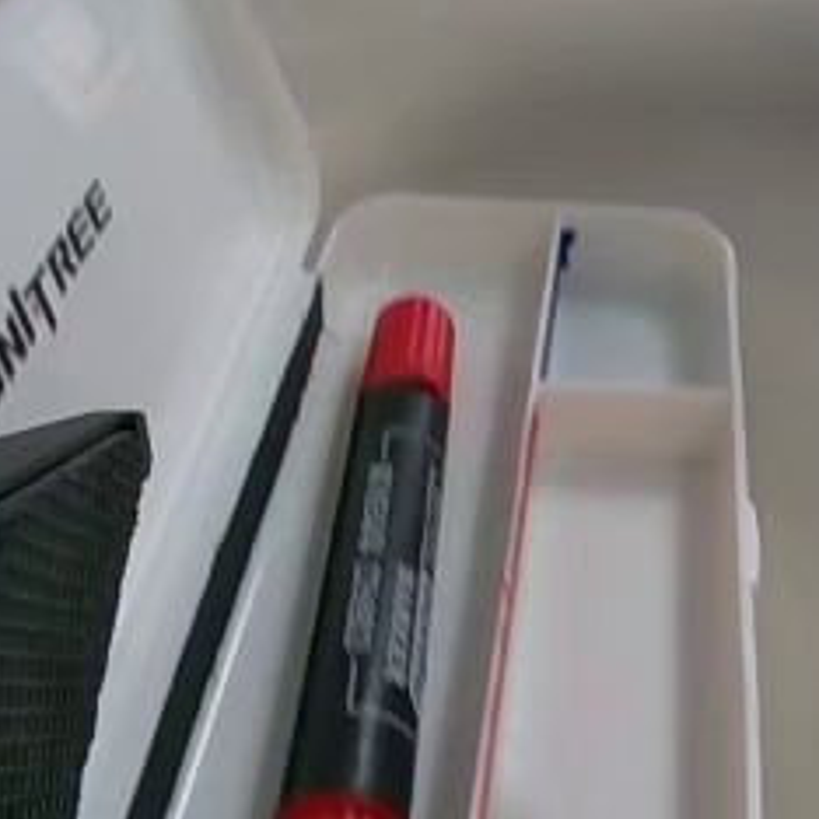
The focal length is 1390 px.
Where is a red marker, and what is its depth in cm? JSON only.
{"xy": [365, 589], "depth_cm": 21.3}
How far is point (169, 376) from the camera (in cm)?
22.1
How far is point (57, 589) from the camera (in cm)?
8.4
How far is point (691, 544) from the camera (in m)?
0.230
